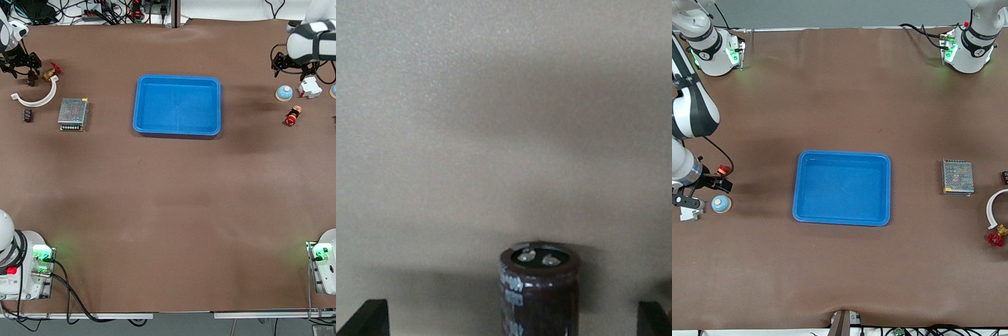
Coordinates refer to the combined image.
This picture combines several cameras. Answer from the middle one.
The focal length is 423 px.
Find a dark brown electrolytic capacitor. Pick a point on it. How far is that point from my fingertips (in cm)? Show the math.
Where the fingertips would meet: at (513, 323), depth ≈ 16.4 cm
Dark brown electrolytic capacitor: at (538, 334), depth ≈ 14.5 cm
Forward = object depth - fingertip depth = 14.5 - 16.4 = -1.9 cm
Right of the fingertips ≈ 1.0 cm
Down from the fingertips ≈ -0.4 cm
Total distance = √(forward² + right² + down²) = √((-1.9)² + 1.0² + (-0.4)²) = 2.2 cm
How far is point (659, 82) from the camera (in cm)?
15.3
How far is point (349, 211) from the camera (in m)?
0.168
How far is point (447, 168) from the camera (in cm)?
16.3
